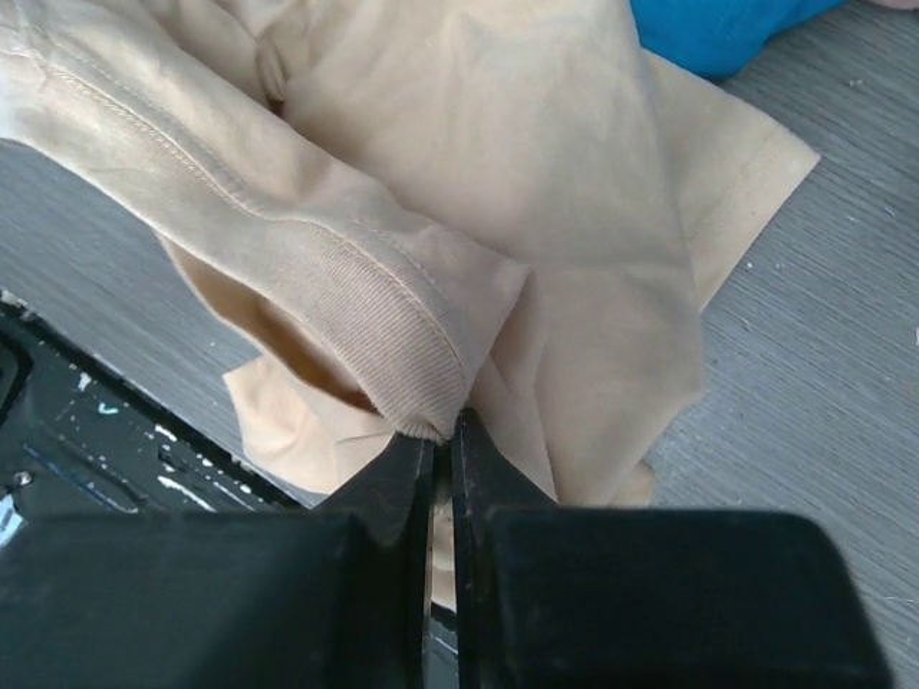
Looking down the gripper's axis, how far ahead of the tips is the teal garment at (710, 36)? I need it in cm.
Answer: Something like 15 centimeters.
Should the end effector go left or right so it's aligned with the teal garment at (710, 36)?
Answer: right
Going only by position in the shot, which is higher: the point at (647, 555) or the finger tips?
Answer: The finger tips are higher in the shot.
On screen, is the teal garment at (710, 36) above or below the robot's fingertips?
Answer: The teal garment at (710, 36) appears above the robot's fingertips in the frame.
